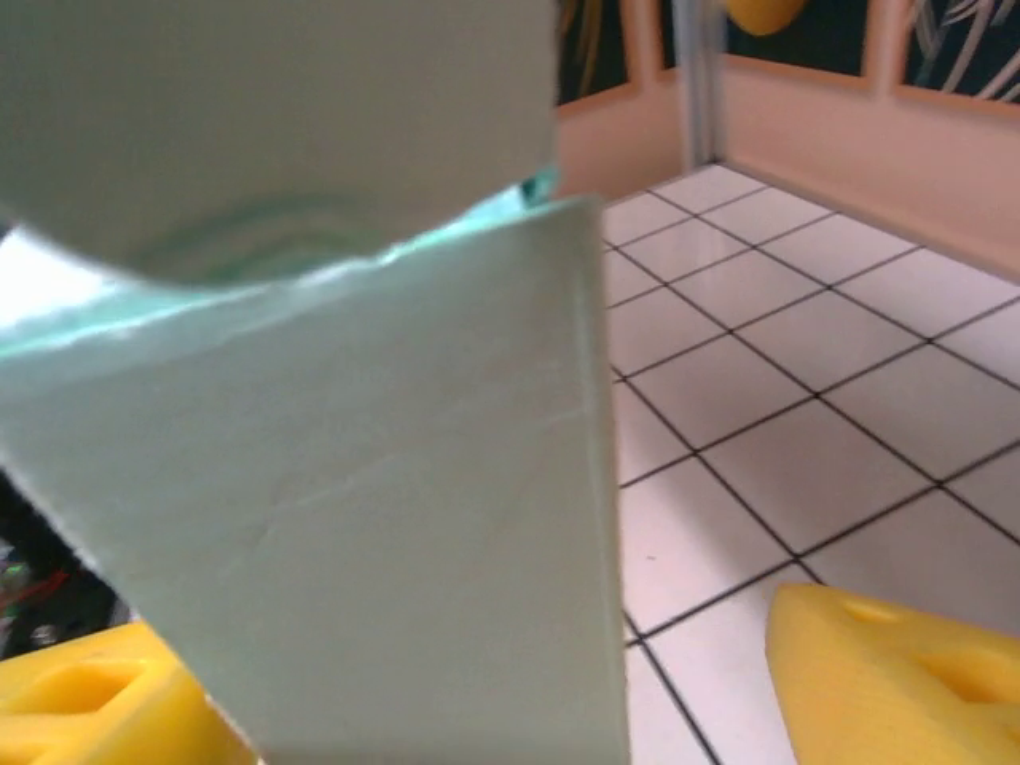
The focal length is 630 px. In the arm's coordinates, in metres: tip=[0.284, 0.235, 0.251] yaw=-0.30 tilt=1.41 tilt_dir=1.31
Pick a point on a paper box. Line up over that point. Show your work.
Paper box: at (368, 480)
Going straight down, the gripper lands: below the picture
Offset right in the picture: about -0.002 m
Offset up in the picture: about -0.021 m, ignoring height (the point only appears above the landing spot because of the viewpoint)
Picture right, in the arm's axes = (cos(yaw), sin(yaw)) = (cos(-0.30), sin(-0.30)) = (0.955, -0.296)
Picture up, in the arm's axes = (-sin(yaw), cos(yaw)) = (0.296, 0.955)
Move = offset right * picture right + offset up * picture up = -0.002 * (0.955, -0.296) + (-0.021) * (0.296, 0.955) = (-0.008, -0.019) m
New position = tip + move = (0.284, 0.235) + (-0.008, -0.019) = (0.276, 0.216) m
Distance to move = sqrt((-0.008)^2 + (-0.019)^2) = 0.021 m
Lined up before moving (within 0.02 m)? 0.021 >= 0.02, so no
